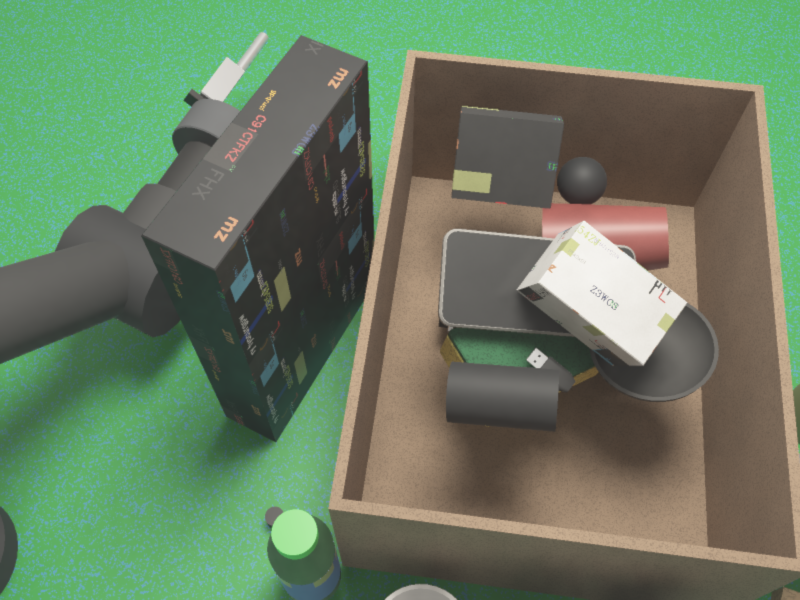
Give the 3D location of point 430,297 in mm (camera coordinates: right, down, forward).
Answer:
(29, -2, 812)

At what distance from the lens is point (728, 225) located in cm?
74.5

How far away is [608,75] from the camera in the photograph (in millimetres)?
725

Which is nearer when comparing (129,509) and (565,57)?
(129,509)

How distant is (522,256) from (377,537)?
0.232 meters

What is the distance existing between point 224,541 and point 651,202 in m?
0.521

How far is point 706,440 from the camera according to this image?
736 millimetres

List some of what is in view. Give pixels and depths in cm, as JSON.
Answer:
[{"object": "box", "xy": [602, 296], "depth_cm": 59.6}, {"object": "bottle", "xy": [304, 556], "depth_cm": 57.2}]

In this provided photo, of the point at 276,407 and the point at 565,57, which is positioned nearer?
the point at 276,407

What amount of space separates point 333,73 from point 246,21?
1.571 ft

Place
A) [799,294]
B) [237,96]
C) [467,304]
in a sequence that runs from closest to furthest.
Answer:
[467,304] < [799,294] < [237,96]

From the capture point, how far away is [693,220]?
85.6 centimetres

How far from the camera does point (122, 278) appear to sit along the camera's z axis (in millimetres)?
666

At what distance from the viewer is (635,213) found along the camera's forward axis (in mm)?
711

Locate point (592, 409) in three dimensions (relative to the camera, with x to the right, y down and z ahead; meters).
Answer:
(0.170, 0.096, 0.758)

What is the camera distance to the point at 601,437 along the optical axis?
745 millimetres

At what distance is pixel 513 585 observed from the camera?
0.674 m

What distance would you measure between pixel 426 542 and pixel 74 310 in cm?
30.1
